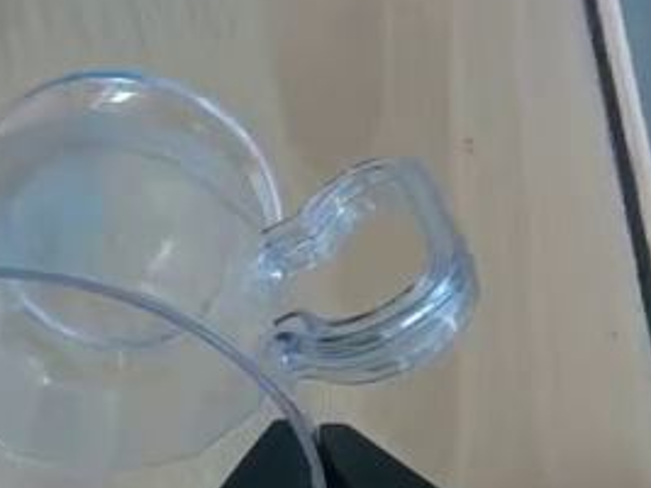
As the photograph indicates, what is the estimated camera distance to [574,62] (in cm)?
37.4

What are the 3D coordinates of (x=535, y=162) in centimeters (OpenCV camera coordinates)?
(9.4, -3.6, 37.3)

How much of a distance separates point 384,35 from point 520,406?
18.0 centimetres

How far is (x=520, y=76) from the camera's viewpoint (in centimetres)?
36.9

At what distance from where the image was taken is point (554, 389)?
382 millimetres

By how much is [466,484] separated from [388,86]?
186mm

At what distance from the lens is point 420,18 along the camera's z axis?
1.170ft

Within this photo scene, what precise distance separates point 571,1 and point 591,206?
91 millimetres

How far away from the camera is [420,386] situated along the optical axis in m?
0.365

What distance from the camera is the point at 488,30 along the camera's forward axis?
1.194 feet

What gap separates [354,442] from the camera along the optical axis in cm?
9.7

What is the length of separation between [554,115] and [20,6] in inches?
9.23

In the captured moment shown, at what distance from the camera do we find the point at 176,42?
332mm

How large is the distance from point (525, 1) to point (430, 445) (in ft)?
0.663

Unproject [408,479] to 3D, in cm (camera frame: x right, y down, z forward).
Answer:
(0.9, 2.6, 8.6)

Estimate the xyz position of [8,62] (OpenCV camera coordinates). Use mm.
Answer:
(-127, -73, 316)

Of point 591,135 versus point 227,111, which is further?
point 591,135

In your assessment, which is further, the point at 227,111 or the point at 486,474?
the point at 486,474

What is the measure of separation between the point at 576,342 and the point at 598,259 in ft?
0.131

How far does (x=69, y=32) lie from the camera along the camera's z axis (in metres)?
0.321
